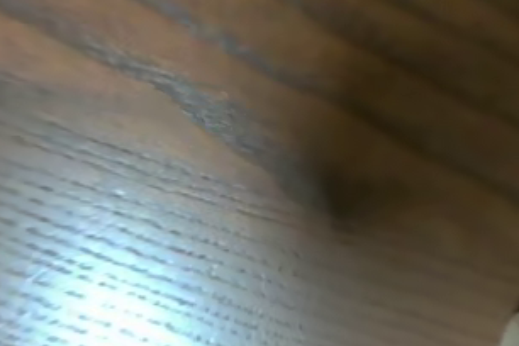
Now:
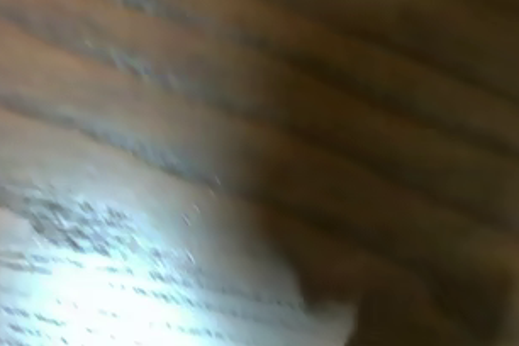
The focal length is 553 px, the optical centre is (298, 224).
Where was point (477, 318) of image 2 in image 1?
out of view
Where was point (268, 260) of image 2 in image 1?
[468, 227]
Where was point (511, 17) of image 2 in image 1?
out of view
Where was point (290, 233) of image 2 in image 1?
[491, 205]
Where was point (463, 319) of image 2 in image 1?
out of view
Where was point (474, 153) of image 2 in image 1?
out of view
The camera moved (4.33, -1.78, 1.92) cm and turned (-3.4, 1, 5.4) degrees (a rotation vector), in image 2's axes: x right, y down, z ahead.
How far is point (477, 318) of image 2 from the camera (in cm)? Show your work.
In image 1: out of view, so can't triangulate
Estimated depth ≈ 11.6 cm
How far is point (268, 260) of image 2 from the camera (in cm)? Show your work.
In image 1: (468, 227)
Lens distortion: small
Corrected for the turn = (468, 227) rotated by (3.4, -1, -5.4) degrees = (456, 179)
Shift in x = 456 - 268 = 188 px
Pixels from centre = 456 - 298 = 158 px
Depth = (focal length · move right - pixels from centre · move ahead) / shift = (553 · 4.33 - 158 · 1.92) / 188 = (2394.49 - 303.36) / 188 = 2091.13 / 188 = 11.1 cm
